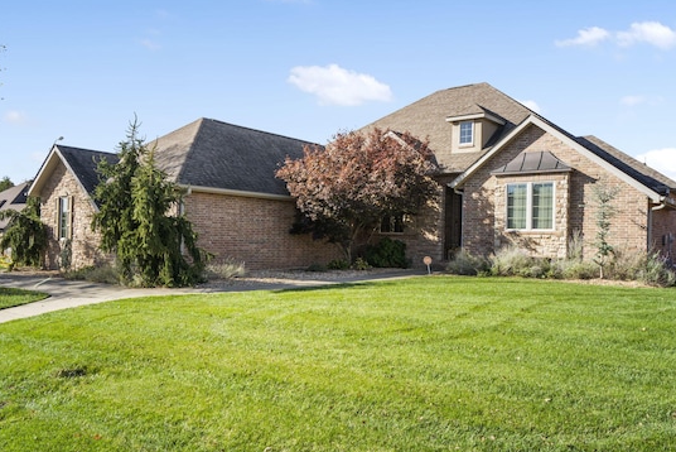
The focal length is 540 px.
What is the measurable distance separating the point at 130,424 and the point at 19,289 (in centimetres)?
1136

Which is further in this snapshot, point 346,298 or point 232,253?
point 232,253

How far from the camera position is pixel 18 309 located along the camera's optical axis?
36.7 ft

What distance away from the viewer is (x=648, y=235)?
16.4 m

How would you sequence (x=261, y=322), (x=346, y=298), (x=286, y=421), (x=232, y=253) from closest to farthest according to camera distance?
(x=286, y=421), (x=261, y=322), (x=346, y=298), (x=232, y=253)

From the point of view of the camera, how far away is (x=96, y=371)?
21.5ft

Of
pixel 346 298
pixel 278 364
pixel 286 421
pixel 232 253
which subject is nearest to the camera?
pixel 286 421

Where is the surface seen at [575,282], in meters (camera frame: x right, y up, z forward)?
(6.80, -1.61, 15.40)

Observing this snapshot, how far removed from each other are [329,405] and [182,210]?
1364cm

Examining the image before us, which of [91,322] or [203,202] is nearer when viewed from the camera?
[91,322]

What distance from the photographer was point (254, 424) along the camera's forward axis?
4.72 m

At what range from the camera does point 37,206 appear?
22.3 m

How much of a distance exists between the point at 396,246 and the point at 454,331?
1396 cm

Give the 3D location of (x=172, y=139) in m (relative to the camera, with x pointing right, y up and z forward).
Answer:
(-6.84, 3.56, 22.18)

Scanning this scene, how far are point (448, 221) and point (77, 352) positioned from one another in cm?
1684

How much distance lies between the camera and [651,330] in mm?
7878

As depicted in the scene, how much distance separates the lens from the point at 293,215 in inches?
865

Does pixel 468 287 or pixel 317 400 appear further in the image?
pixel 468 287

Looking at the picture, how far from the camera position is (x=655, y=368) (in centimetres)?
608

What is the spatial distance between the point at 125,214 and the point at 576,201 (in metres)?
13.9

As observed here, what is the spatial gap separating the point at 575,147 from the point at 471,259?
493cm

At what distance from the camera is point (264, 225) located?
67.7ft

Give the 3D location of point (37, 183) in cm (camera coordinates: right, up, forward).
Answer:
(-1239, 174, 2208)
